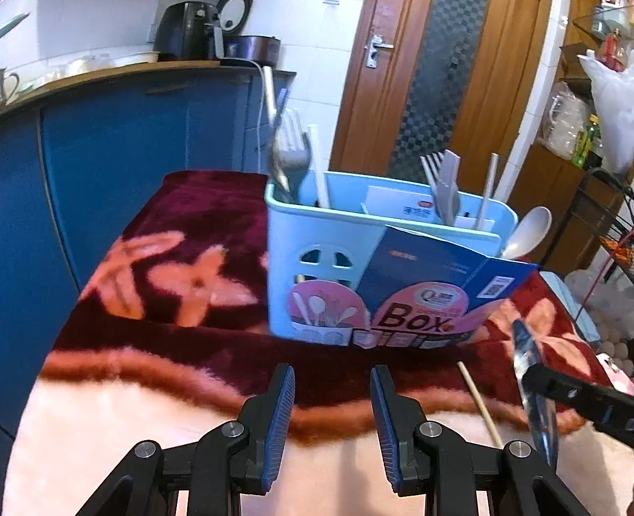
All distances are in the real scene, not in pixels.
The direct distance between pixel 398,251 and pixel 207,251 works out to 8 in.
Depth-wise, of pixel 199,334 and pixel 398,251, the nearer is pixel 398,251.
Of pixel 383,109 and pixel 346,396, nearest the camera position is pixel 346,396.
The camera sees pixel 438,129 at a depth of 50 in.
Looking through the camera, pixel 162,340 is about 8 in away.
